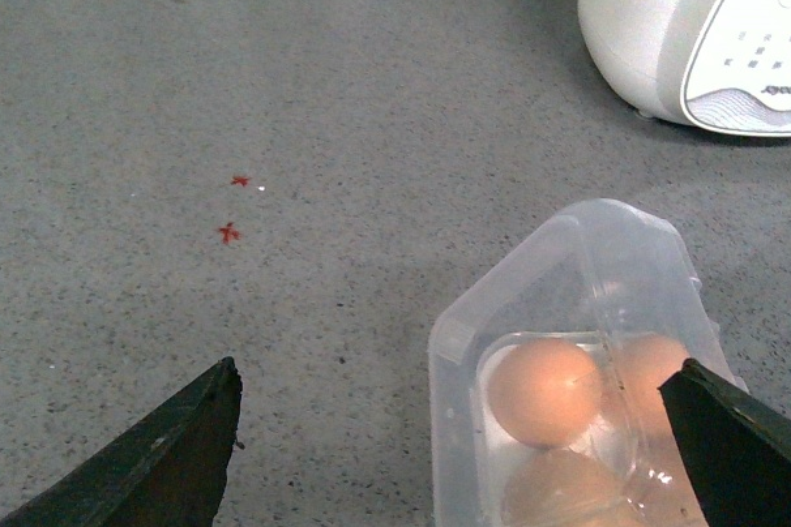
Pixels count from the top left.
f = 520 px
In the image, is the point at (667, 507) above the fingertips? no
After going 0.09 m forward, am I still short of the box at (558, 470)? no
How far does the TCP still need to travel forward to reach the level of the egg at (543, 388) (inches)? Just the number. 2.6
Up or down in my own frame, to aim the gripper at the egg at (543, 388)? down
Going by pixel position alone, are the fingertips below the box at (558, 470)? no
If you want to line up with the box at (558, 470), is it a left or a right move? right
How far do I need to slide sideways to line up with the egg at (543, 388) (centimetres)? right 4.2
